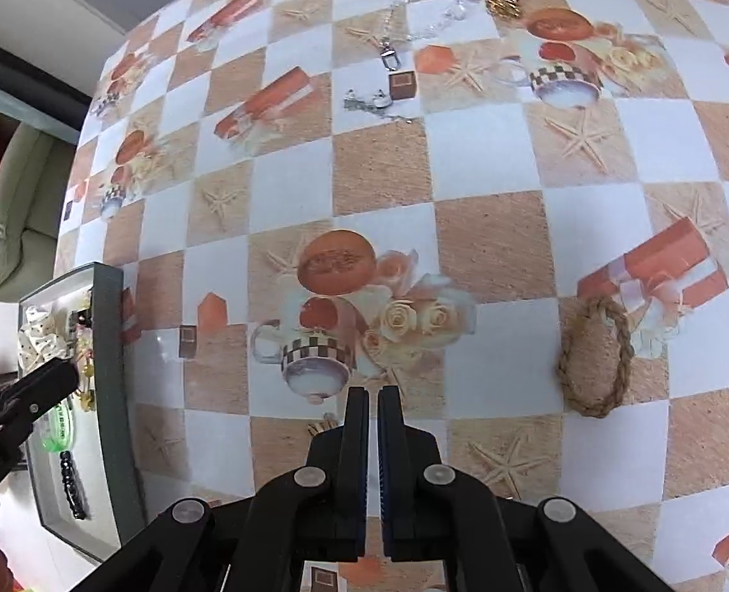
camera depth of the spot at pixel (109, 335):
29.6 centimetres
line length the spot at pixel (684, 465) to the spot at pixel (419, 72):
31.0 centimetres
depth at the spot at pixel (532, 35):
22.0 centimetres
